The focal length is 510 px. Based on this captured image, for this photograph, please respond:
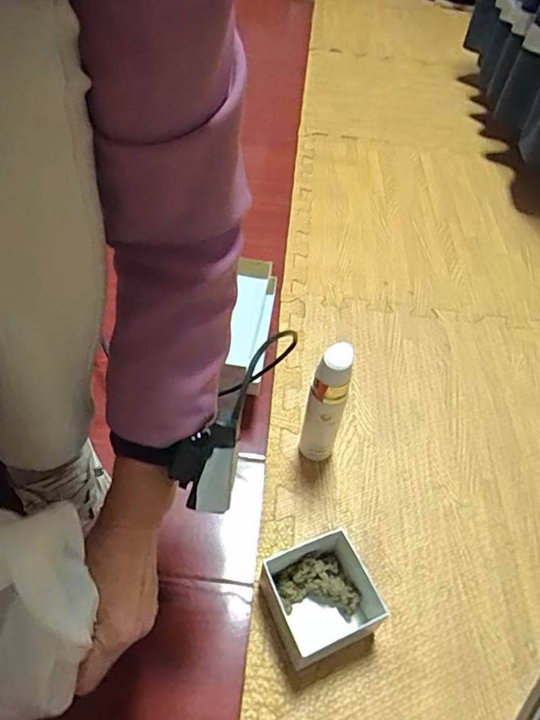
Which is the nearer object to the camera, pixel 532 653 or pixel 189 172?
pixel 189 172

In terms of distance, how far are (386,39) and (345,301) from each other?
1.10m

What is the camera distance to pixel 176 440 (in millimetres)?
357

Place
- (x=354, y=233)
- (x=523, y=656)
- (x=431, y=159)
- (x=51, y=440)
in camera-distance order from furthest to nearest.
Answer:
1. (x=431, y=159)
2. (x=354, y=233)
3. (x=523, y=656)
4. (x=51, y=440)

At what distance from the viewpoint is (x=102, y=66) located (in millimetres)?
224

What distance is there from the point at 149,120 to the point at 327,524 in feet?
1.45

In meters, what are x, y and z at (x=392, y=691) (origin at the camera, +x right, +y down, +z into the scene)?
(0.110, 0.298, 0.456)

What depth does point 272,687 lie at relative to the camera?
0.45 metres

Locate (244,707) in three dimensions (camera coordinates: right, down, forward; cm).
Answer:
(-2.2, 30.1, 44.0)

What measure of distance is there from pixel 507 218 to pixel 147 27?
888 mm

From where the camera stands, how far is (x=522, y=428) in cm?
65.3

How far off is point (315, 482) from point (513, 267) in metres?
0.55

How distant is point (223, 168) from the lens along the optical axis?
0.30 m

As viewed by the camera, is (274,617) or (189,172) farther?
(274,617)

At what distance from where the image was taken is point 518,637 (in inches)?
19.33

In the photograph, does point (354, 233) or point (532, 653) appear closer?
point (532, 653)

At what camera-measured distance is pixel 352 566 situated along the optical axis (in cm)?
48.8

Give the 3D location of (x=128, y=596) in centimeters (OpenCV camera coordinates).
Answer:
(-10.0, 16.7, 35.8)

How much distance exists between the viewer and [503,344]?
75.3 cm

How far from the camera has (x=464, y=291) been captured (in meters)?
0.82

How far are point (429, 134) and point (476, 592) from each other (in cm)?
102.9

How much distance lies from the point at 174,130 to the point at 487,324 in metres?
0.64

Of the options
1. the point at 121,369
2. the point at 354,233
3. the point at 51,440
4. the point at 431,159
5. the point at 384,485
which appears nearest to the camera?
the point at 51,440
